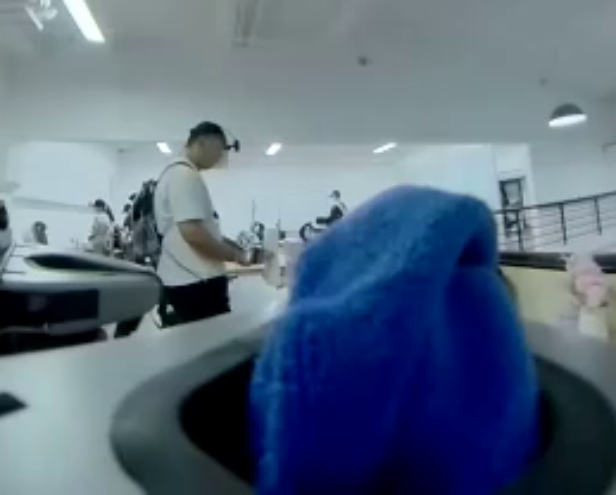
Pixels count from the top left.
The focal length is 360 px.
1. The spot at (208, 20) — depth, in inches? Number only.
134.9
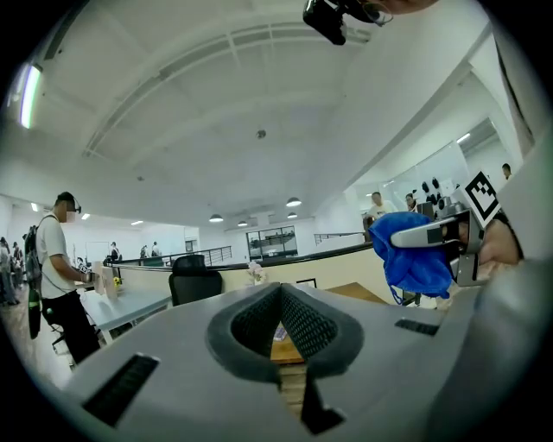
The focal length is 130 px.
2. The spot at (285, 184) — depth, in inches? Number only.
191.4
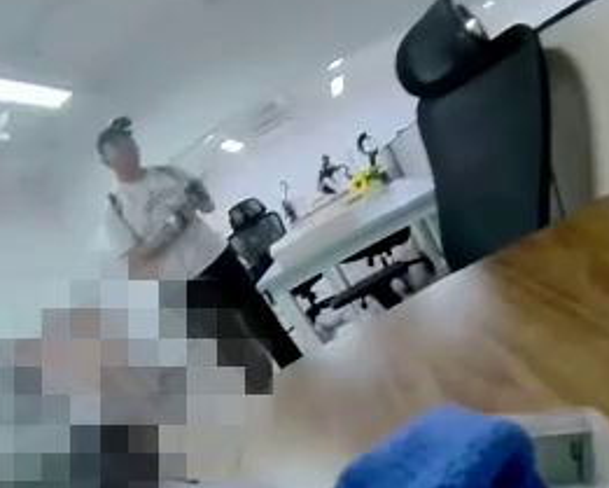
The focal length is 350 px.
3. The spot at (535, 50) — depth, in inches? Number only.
17.0
